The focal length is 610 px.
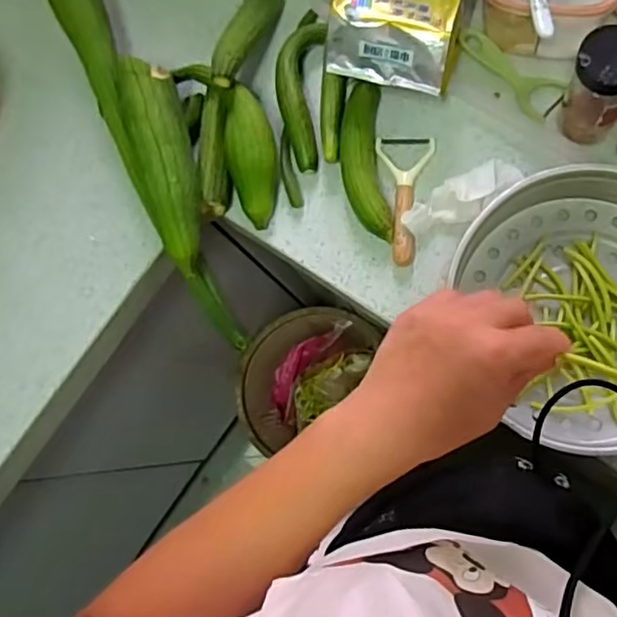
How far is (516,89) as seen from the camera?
0.622 metres

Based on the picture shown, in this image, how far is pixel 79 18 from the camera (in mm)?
675

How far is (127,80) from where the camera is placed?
2.087ft

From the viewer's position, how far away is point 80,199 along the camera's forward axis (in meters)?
0.706

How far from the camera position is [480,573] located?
1.070 feet

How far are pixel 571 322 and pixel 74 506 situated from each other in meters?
0.659

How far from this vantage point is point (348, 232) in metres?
0.636

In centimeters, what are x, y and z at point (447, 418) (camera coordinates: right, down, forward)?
(7.4, 5.7, 30.2)

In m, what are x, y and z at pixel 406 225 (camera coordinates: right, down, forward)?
(0.103, -0.081, 0.597)

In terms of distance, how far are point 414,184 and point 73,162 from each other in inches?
14.44

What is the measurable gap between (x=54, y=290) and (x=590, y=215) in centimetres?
55.9

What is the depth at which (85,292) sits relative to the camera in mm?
685

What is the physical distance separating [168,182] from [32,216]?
8.14 inches

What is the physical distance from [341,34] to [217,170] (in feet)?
0.585

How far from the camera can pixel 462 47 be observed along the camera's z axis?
25.00 inches

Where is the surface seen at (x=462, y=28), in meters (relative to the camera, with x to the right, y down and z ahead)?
(0.168, -0.295, 0.637)

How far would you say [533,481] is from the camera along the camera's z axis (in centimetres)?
44.9
